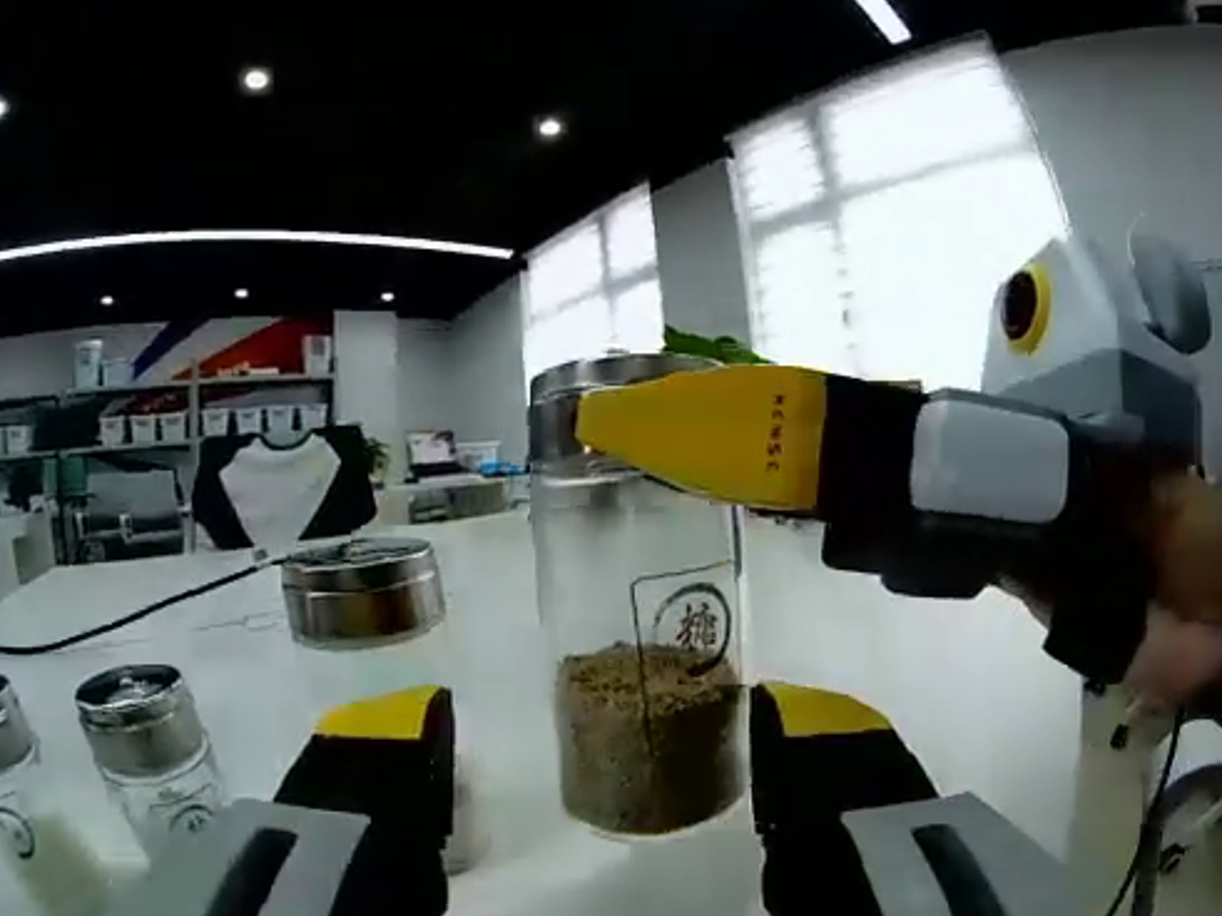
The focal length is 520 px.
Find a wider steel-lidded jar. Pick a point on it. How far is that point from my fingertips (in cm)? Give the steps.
Where the fingertips would meet: at (596, 661), depth: about 12.4 cm
Wider steel-lidded jar: at (635, 571), depth: about 11.0 cm
Forward = object depth - fingertip depth = 11.0 - 12.4 = -1.4 cm
Right of the fingertips: about 0.9 cm
Down from the fingertips: about -2.7 cm
Total distance = sqrt(forward^2 + right^2 + down^2) = sqrt((-1.4)^2 + 0.9^2 + (-2.7)^2) = 3.2 cm
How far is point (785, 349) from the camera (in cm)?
252.8
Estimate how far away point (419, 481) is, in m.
3.084
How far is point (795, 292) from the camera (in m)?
2.444
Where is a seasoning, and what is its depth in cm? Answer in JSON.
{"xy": [648, 720], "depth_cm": 10.6}
